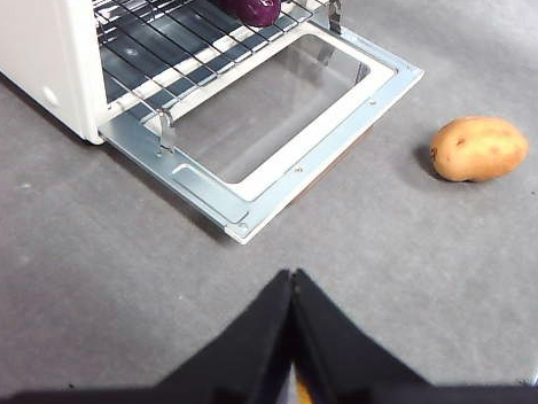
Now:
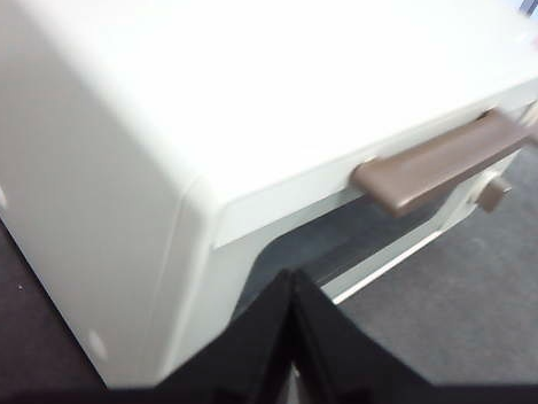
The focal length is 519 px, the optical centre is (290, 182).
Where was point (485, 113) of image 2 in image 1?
out of view
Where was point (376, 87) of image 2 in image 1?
out of view
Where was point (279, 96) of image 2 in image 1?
out of view
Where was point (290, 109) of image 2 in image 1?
out of view
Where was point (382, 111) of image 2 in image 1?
out of view
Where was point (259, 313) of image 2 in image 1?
on the gripper
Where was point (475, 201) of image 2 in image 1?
out of view
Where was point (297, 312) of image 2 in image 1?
on the gripper
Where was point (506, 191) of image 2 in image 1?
out of view
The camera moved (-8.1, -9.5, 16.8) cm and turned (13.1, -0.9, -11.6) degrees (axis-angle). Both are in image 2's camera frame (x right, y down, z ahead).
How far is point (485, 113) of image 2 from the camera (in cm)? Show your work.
Same point in image 1: out of view, so can't triangulate
Depth by eye: about 30.1 cm
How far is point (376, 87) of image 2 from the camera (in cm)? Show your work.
Same point in image 1: out of view, so can't triangulate
Depth by eye: about 25.0 cm
